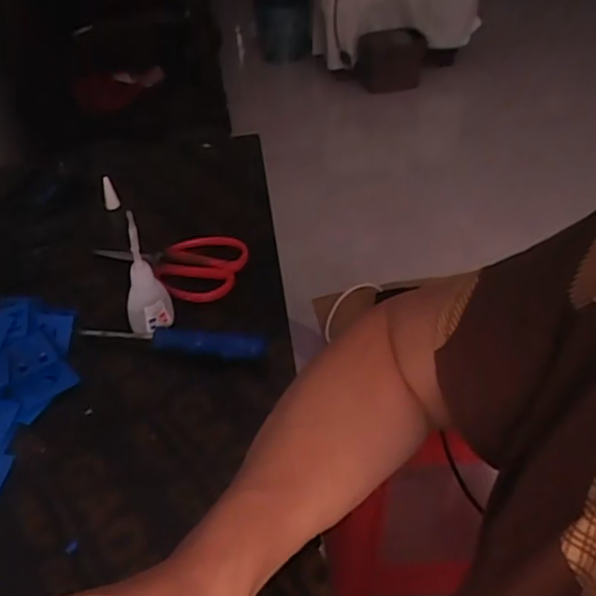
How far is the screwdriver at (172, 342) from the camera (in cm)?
46.6
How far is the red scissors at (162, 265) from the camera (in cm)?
54.5
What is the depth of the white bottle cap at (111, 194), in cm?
62.3
